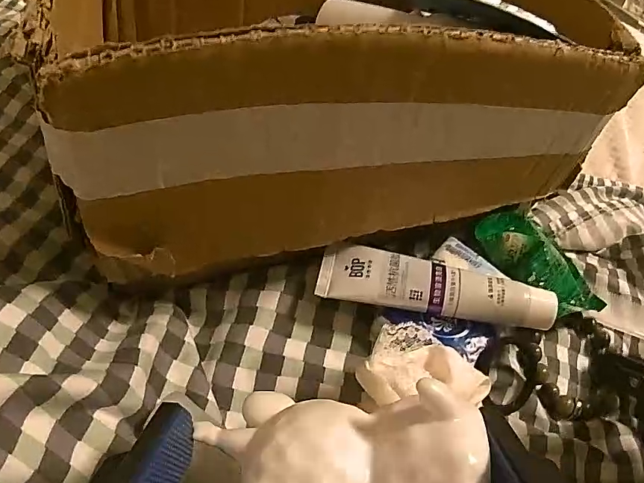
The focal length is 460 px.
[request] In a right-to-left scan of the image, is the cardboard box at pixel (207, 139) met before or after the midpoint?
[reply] after
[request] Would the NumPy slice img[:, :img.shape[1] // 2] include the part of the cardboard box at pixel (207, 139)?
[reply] yes
